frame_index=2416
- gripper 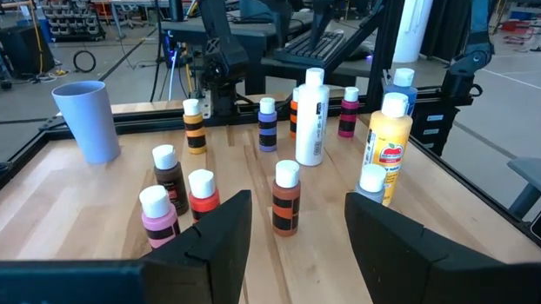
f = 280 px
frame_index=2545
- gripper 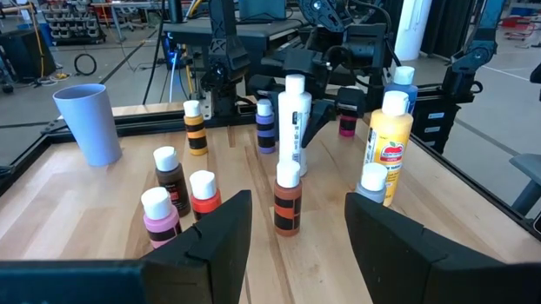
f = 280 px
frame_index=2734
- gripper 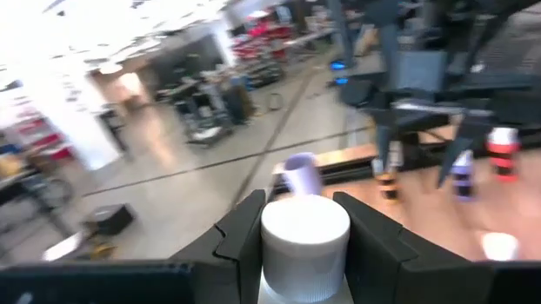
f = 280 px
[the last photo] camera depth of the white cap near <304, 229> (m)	0.08
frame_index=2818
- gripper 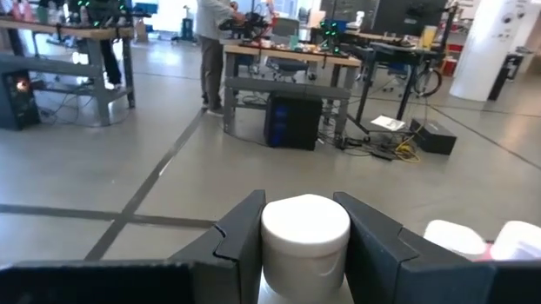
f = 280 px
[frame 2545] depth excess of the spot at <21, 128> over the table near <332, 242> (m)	2.20
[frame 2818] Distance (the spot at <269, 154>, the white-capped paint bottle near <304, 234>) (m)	2.40
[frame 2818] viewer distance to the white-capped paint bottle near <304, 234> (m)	0.08
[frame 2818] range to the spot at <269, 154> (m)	2.48
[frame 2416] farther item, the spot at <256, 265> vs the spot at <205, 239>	spot at <256, 265>
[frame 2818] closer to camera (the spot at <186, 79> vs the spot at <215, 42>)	spot at <215, 42>
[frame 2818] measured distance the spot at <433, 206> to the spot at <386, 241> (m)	2.30
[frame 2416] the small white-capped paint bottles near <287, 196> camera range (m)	0.32
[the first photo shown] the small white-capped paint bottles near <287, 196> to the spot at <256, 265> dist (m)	0.09
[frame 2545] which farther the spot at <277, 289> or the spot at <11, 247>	spot at <11, 247>
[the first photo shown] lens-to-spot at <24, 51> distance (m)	3.33
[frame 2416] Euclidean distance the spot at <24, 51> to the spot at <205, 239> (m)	4.52
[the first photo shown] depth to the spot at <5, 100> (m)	2.91
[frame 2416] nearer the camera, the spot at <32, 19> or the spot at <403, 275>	spot at <403, 275>
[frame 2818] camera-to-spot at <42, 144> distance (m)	2.23
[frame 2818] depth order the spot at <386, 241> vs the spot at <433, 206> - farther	spot at <433, 206>
